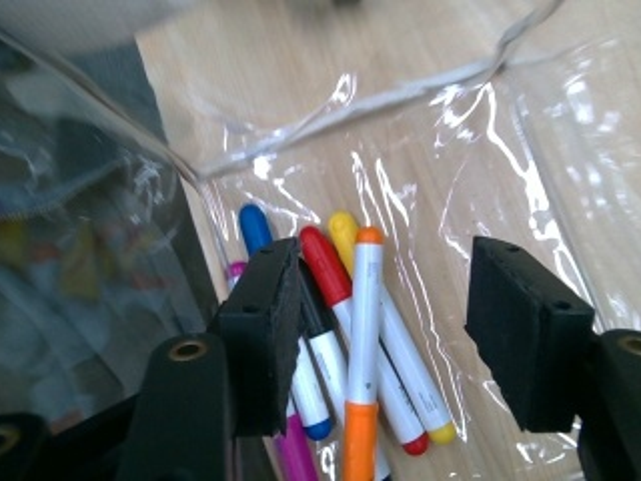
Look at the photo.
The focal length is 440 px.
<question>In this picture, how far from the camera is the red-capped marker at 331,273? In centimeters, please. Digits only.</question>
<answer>23.9</answer>
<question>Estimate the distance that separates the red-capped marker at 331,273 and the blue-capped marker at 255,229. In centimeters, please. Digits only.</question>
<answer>5.0</answer>
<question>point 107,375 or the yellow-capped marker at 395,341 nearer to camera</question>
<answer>yellow-capped marker at 395,341</answer>
